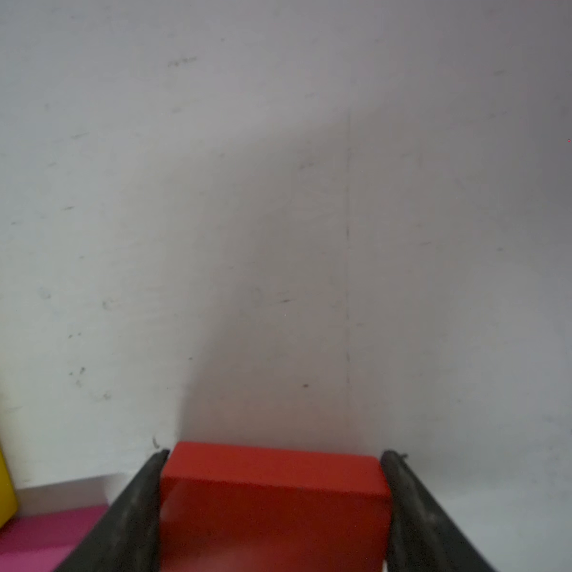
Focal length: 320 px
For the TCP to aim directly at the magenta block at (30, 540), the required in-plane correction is seventy-seven millimetres left and twenty-one millimetres down.
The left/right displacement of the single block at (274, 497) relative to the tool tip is three millimetres left.
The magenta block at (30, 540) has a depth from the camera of ninety-eight millimetres.
